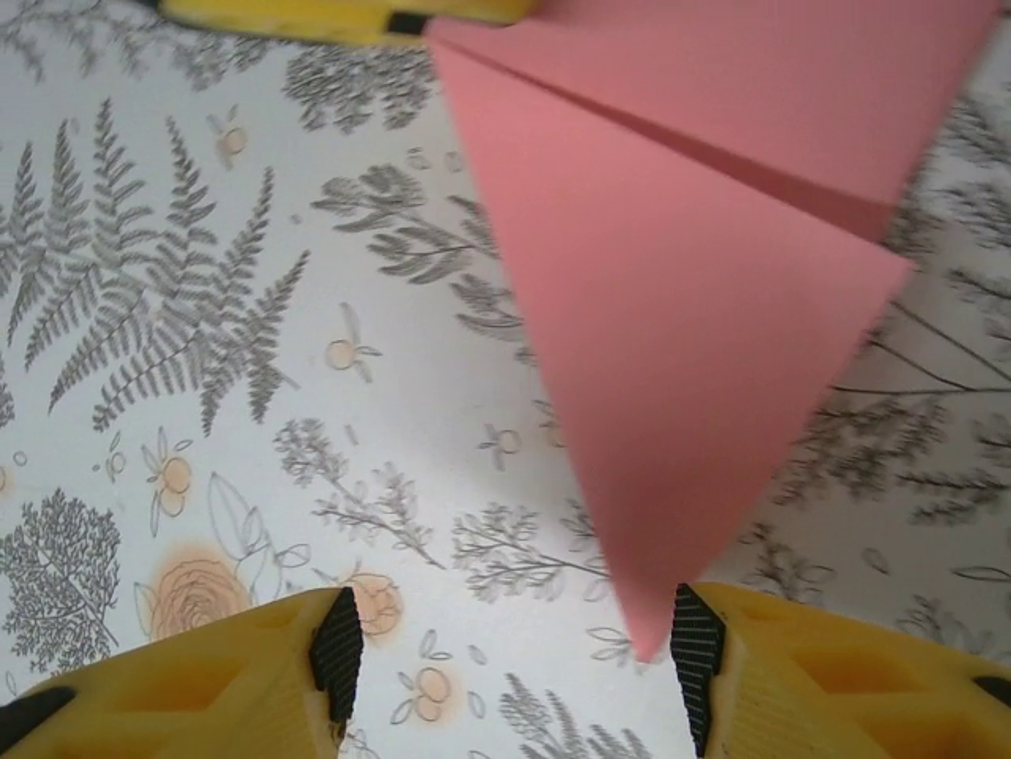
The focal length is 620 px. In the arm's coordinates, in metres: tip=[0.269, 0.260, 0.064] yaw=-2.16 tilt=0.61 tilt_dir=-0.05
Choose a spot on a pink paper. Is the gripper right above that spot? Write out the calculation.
Pink paper: at (697, 309)
Where the gripper would land: (589, 548)
Error right in the picture ≈ 0.025 m
Error up in the picture ≈ 0.052 m
Picture right, in the arm's axes = (cos(yaw), sin(yaw)) = (cos(-2.16), sin(-2.16)) = (-0.556, -0.831)
Picture up, in the arm's axes = (-sin(yaw), cos(yaw)) = (0.831, -0.556)
Move = error right × picture right + error up × picture up = 0.025 × (-0.556, -0.831) + 0.052 × (0.831, -0.556) = (0.029, -0.050) m
Target = tip + move = (0.269, 0.260) + (0.029, -0.050) = (0.298, 0.210) m
Length of the move = √(0.029² + (-0.050)²) = 0.058 m
Lined up (within 0.02 m)? 0.058 ≥ 0.02, so no
